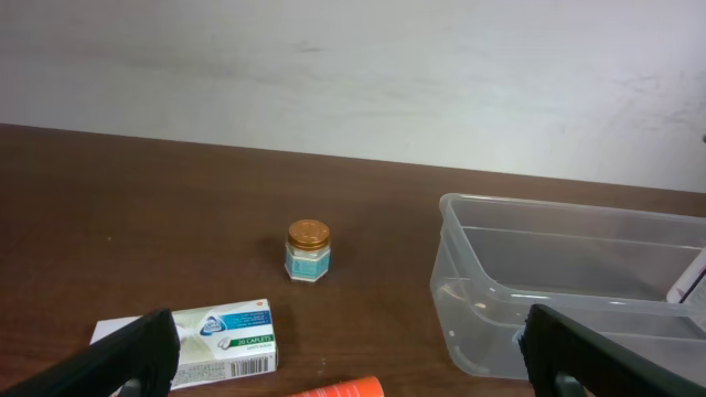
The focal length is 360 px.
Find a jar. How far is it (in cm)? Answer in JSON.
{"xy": [310, 233], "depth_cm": 34.0}
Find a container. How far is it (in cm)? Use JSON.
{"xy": [591, 260], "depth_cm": 37.0}
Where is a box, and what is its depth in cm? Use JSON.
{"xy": [226, 331], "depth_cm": 26.1}
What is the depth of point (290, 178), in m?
0.54
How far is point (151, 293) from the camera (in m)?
0.32
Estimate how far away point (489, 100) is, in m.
0.60
